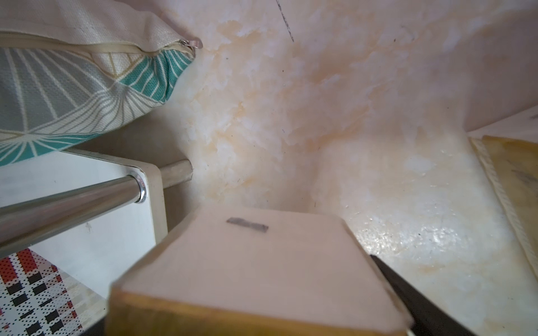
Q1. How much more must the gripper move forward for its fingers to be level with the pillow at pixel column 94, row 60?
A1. around 109 mm

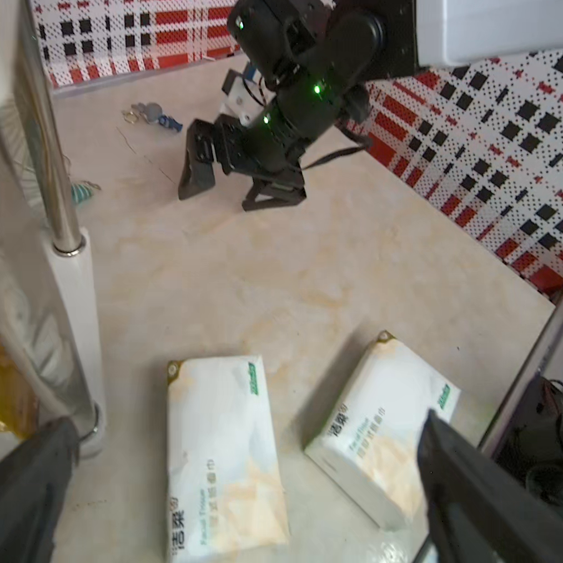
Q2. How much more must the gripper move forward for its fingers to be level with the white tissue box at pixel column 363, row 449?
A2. around 138 mm

